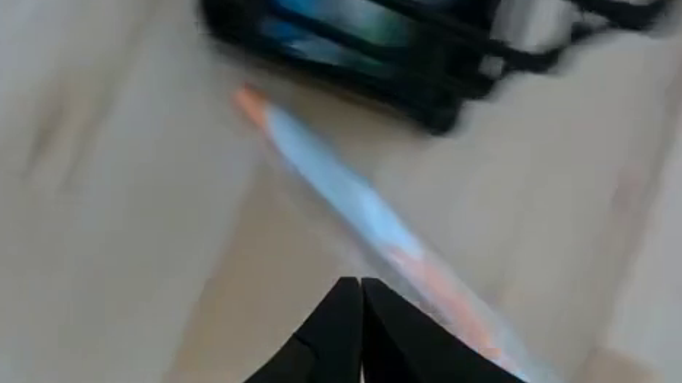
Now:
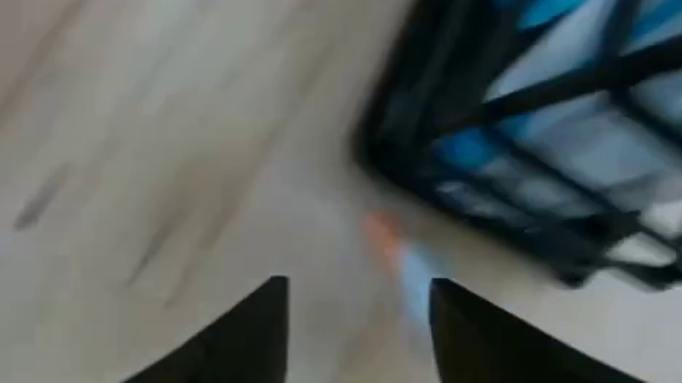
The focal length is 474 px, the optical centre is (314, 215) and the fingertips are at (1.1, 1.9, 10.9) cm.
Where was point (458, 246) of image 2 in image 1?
[336, 113]
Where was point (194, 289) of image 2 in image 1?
[84, 178]
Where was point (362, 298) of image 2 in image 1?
[241, 179]
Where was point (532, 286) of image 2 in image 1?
[411, 143]
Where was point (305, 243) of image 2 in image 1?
[184, 128]
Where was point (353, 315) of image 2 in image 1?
[233, 197]
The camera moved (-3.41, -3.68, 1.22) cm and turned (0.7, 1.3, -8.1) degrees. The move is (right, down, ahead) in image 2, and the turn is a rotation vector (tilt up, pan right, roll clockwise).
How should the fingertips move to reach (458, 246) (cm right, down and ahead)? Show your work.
Match in image 1: (336, 113)
Lens distortion: small
Without the rotation = (336, 113) rotated by (-0.7, -1.3, 8.1) degrees = (339, 122)
Parallax in y = 122 - 246 = -124 px
Pixels from centre = 122 - 215 = -93 px
Depth = (focal length * move down - pixels from centre * move ahead) / parallax = (474 * (-3.68) - (-93) * 1.22) / (-124) = (-1744.32 - (-113.46)) / (-124) = -1630.86 / (-124) = 13.2 cm
Right of the camera = (x - centre x) * depth / focal length = (458 - 314) * 13.2 / 474 = 4.0 cm
Down from the camera = (y - centre y) * depth / focal length = (246 - 215) * 13.2 / 474 = 0.9 cm
Offset = (right, down, depth) - fingertips = (4.0, 0.9, 13.2) - (1.1, 1.9, 10.9) = (2.9, -1.0, 2.3) cm
Between the fingers? no
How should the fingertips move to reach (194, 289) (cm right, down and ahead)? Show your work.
Match in image 1: (84, 178)
Lens distortion: small
Without the rotation = (84, 178) rotated by (-0.7, -1.3, 8.1) degrees = (78, 150)
Parallax in y = 150 - 289 = -139 px
Pixels from centre = 150 - 215 = -65 px
Depth = (focal length * move down - pixels from centre * move ahead) / parallax = (474 * (-3.68) - (-65) * 1.22) / (-139) = (-1744.32 - (-79.3)) / (-139) = -1665.02 / (-139) = 12.0 cm
Right of the camera = (x - centre x) * depth / focal length = (194 - 314) * 12.0 / 474 = -3.0 cm
Down from the camera = (y - centre y) * depth / focal length = (289 - 215) * 12.0 / 474 = 1.9 cm
Offset = (right, down, depth) - fingertips = (-3.0, 1.9, 12.0) - (1.1, 1.9, 10.9) = (-4.1, 0.0, 1.1) cm
Between the fingers? maybe
